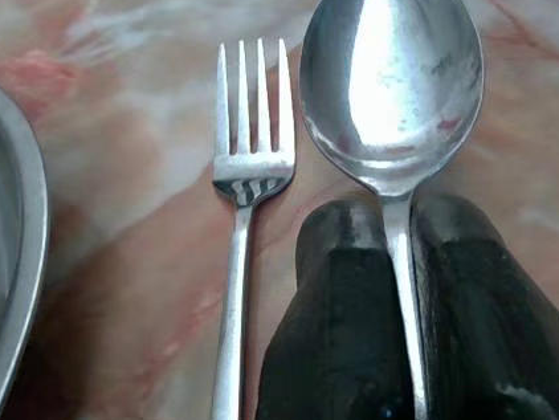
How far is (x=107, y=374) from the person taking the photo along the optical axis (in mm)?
120

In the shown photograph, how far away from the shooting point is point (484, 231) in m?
0.083

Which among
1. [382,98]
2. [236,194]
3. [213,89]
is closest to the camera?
[382,98]

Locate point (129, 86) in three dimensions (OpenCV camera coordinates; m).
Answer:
(-0.051, -0.042, 0.188)

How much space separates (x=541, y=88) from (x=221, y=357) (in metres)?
0.124

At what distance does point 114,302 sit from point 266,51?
0.104 m

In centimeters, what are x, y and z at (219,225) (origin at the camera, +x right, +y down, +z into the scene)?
(-1.6, 0.4, 14.3)

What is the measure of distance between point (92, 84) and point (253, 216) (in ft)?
0.296

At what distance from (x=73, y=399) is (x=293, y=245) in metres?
0.060

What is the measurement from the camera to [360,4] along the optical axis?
0.121 metres

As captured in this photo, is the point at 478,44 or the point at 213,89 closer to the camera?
the point at 478,44

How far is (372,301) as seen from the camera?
6.7 cm

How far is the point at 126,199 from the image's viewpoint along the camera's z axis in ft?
0.504

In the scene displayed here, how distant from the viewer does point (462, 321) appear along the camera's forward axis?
0.207 feet

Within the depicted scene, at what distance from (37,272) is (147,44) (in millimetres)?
125

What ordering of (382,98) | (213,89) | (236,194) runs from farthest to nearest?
(213,89) > (236,194) > (382,98)

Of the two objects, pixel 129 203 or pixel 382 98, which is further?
pixel 129 203

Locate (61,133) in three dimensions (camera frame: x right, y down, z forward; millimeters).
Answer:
(-70, -25, 177)

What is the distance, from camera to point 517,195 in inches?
5.26

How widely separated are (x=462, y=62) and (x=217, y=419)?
9.3 cm

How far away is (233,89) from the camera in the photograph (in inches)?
7.01

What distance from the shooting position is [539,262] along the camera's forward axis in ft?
0.397
